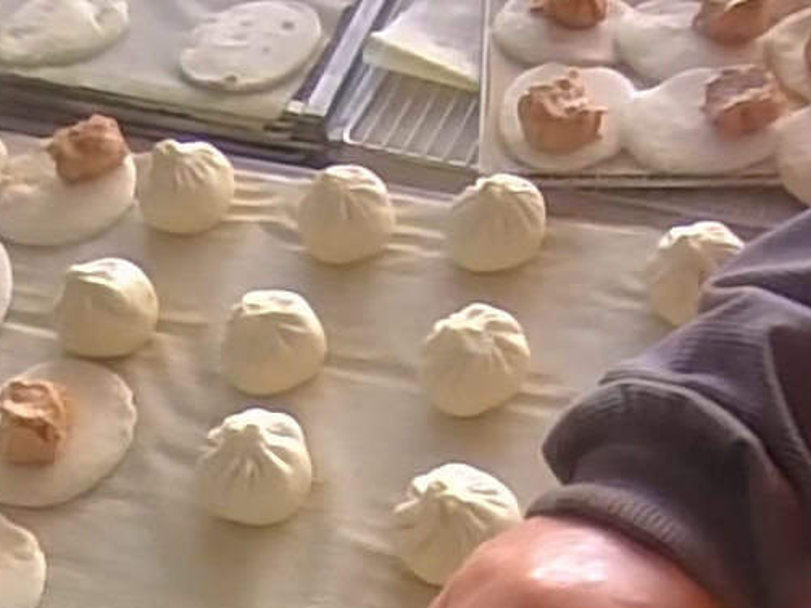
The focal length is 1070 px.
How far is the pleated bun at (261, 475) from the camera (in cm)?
51.0
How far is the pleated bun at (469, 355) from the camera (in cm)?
54.6
